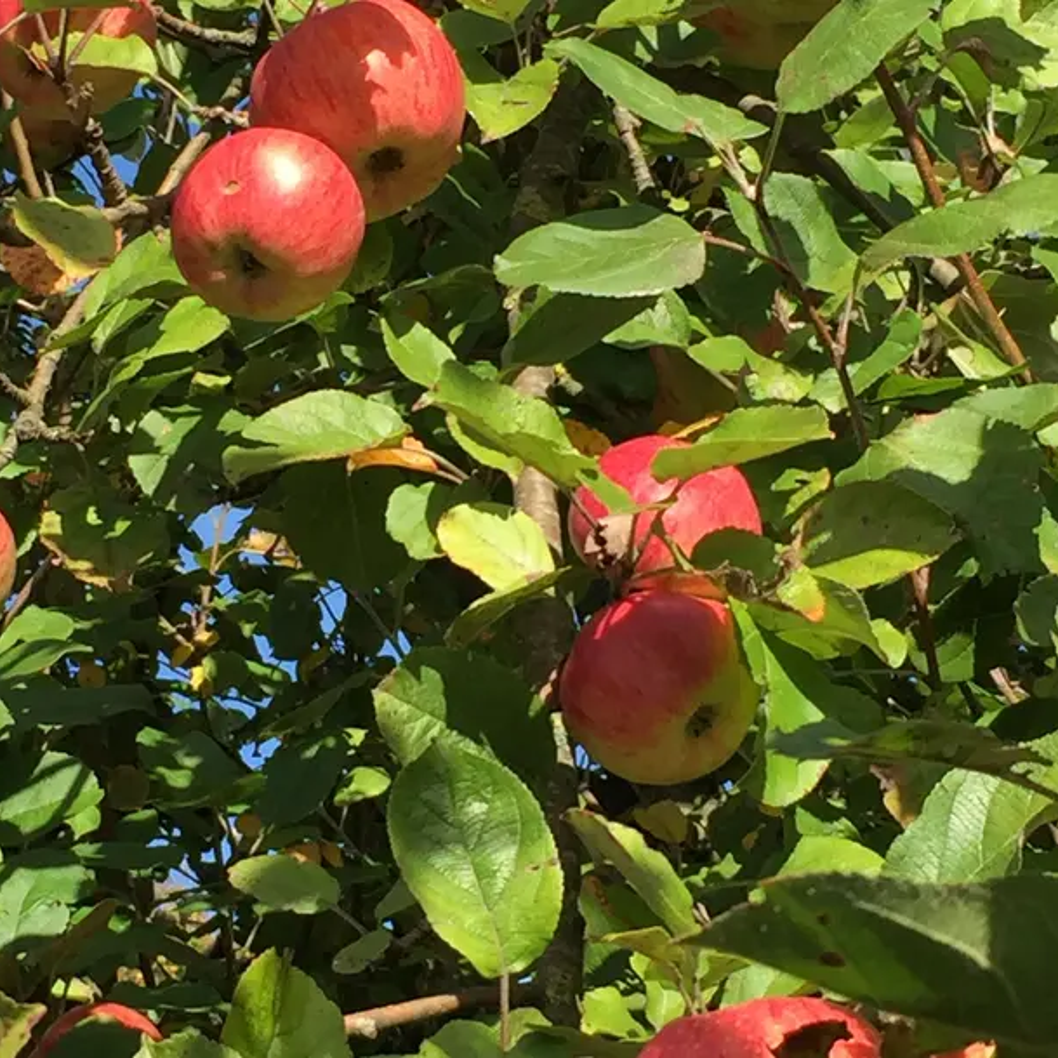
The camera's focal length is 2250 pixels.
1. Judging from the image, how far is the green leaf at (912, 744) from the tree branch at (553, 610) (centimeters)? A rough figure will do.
29
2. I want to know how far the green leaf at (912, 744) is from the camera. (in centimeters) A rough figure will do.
62
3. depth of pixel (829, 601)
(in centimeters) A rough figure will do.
74
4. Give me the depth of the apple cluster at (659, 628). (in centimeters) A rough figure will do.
81
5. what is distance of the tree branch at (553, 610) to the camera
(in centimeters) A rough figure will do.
89
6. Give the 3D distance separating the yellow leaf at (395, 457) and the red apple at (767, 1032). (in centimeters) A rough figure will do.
36
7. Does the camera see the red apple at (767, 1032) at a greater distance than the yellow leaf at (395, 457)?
no
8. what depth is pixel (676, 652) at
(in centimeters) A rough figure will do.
80
